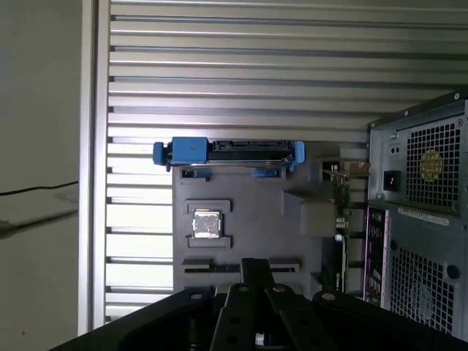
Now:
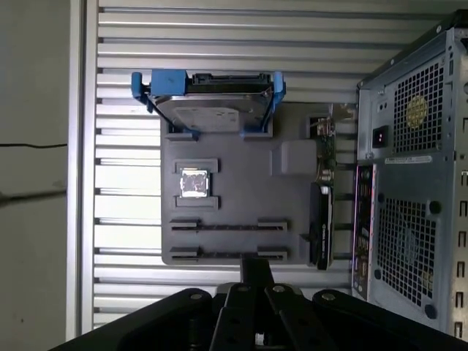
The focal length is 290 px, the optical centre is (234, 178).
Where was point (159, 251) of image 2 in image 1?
[171, 290]
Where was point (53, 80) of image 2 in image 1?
[55, 91]
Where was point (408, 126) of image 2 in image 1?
[422, 177]
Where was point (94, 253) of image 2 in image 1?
[106, 291]
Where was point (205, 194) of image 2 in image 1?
[217, 235]
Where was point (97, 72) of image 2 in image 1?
[108, 111]
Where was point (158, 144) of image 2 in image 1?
[169, 183]
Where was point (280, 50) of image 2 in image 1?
[291, 89]
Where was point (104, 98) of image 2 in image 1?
[114, 136]
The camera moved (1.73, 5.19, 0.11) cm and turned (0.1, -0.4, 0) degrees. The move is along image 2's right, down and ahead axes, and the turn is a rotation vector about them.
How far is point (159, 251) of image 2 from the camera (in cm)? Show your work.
In image 1: (171, 290)
Lens distortion: small
Corrected for the turn = (171, 290) rotated by (-0.1, 0.4, 0) degrees = (173, 290)
Parallax in y = 290 - 251 = 39 px
Pixels from centre = 290 - 178 = 112 px
Depth = (focal length * move down - pixels from centre * move ahead) / parallax = (290 * 5.19 - 112 * 0.11) / 39 = (1505.1 - 12.32) / 39 = 1492.78 / 39 = 38.3 cm
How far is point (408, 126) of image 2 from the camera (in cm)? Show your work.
In image 1: (422, 177)
Lens distortion: small
Corrected for the turn = (422, 177) rotated by (-0.1, 0.4, 0) degrees = (425, 178)
Parallax in y = 178 - 126 = 52 px
Pixels from centre = 178 - 178 = 0 px
Depth = (focal length * move down - pixels from centre * move ahead) / parallax = (290 * 5.19 - 0 * 0.11) / 52 = (1505.1 - 0) / 52 = 1505.1 / 52 = 28.9 cm
